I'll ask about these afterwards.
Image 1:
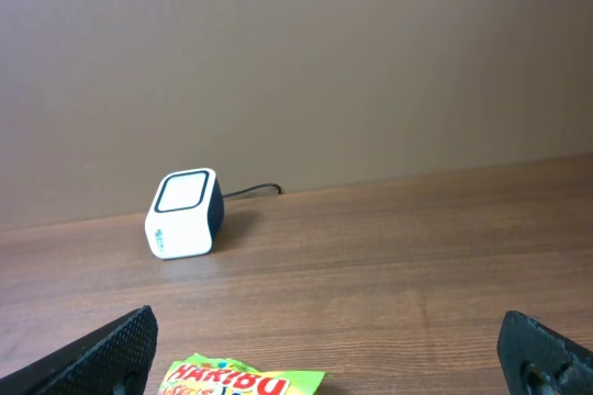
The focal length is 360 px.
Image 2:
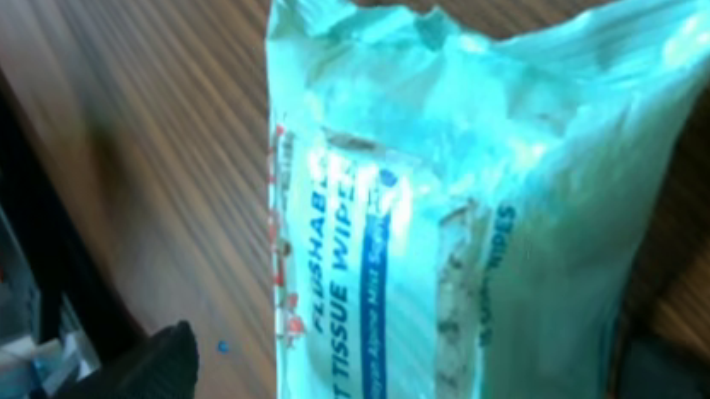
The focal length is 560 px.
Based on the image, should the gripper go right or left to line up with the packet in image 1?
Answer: left
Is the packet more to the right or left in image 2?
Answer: right
